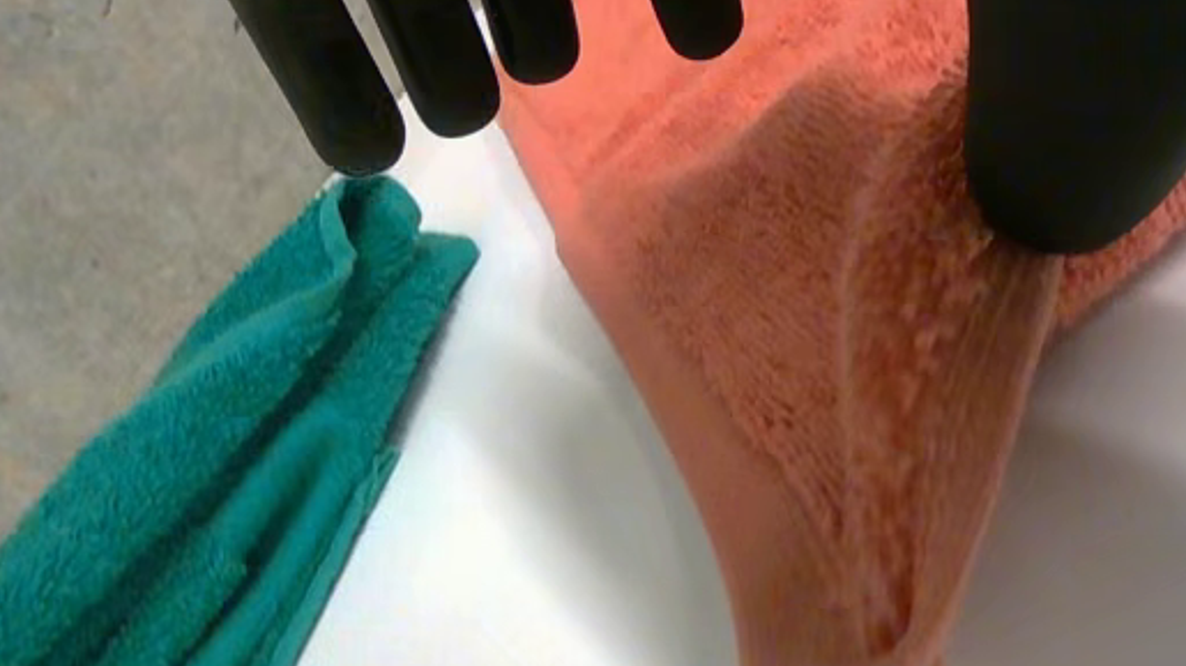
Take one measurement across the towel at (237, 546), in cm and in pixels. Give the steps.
Physical size ≈ 6.8 cm
Edges: (106, 430), (316, 616)
Size in pixels = sqrt((316 - 106)^2 + (616 - 430)^2) = 281 px
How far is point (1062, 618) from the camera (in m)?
0.101
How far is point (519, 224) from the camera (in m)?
0.279
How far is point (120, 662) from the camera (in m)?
0.195
